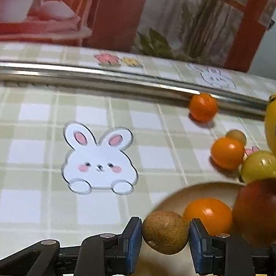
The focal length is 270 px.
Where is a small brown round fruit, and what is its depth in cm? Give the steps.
Location: (166, 231)
Opposite edges: (165, 210), (165, 254)
Span in the image = 254 − 210 = 44 px
Actual span ≈ 2.3 cm
Distance = focal length × actual span / span in the image = 270 × 2.3 / 44 = 14.1 cm
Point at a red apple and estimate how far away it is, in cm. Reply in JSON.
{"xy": [268, 212], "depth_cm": 17.2}
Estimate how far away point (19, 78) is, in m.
0.272
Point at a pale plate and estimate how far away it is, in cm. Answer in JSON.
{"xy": [205, 192], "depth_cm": 21.8}
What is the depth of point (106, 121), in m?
0.277
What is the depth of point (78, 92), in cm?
29.8
